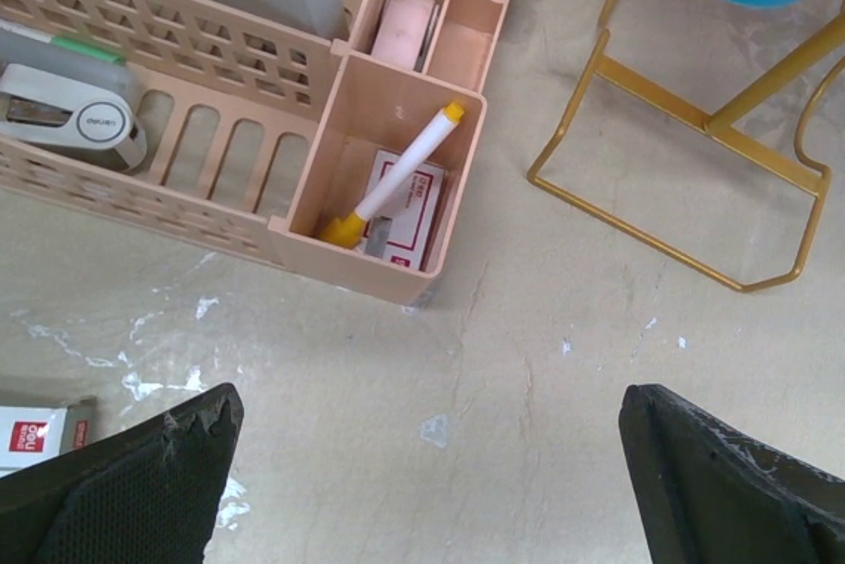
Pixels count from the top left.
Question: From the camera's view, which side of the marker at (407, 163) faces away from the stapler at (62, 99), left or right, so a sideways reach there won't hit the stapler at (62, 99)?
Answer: right

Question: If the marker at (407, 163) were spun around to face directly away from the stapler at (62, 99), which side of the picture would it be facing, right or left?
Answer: right

